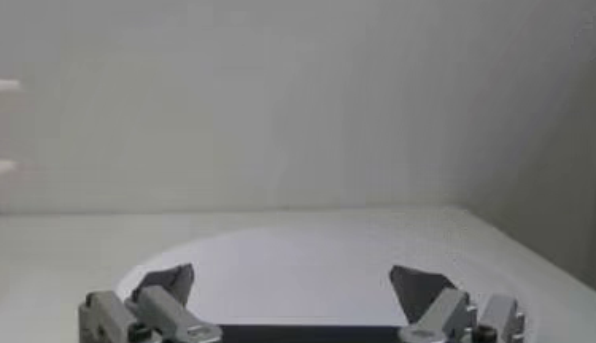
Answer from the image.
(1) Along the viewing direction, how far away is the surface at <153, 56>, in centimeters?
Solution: Approximately 69.3cm
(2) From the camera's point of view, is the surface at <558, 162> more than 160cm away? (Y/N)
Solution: N
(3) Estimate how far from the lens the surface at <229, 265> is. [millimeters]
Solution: Approximately 510mm
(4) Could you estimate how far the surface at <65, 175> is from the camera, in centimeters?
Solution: Approximately 71.4cm
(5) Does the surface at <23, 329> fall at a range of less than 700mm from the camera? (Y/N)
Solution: Y
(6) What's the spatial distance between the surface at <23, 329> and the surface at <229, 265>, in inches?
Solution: Approximately 7.4in
